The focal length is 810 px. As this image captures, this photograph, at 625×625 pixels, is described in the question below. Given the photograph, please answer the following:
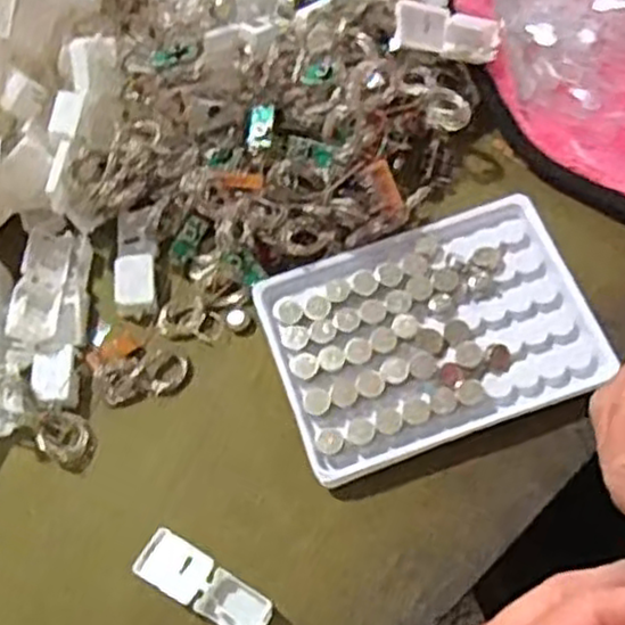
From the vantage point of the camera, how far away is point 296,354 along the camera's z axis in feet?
1.109

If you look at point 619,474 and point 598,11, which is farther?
point 598,11

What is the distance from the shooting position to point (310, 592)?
308mm

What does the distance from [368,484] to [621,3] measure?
28.0cm

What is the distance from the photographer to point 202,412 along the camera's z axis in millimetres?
345

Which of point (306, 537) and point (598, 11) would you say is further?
point (598, 11)

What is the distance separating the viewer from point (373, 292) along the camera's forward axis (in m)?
0.347

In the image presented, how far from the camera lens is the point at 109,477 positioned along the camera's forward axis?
0.336 meters

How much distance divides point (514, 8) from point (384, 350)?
7.81 inches

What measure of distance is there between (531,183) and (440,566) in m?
0.181

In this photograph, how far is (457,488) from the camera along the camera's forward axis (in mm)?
321

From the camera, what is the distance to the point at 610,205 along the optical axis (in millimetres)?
365

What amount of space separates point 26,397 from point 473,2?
0.920ft

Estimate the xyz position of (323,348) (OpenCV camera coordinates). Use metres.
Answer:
(0.005, 0.015, 0.337)

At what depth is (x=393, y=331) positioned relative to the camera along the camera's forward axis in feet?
1.109

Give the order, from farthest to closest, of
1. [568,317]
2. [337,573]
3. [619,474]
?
[568,317], [337,573], [619,474]

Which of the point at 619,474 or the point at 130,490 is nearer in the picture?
the point at 619,474

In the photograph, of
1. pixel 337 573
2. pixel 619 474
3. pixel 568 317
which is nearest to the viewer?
pixel 619 474

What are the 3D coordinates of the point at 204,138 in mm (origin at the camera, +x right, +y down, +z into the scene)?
(-50, -81, 381)

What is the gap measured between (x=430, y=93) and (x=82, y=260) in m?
0.177

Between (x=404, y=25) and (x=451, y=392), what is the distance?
16.6 centimetres

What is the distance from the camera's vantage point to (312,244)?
361mm

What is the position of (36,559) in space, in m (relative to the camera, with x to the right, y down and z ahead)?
(-0.110, 0.099, 0.325)
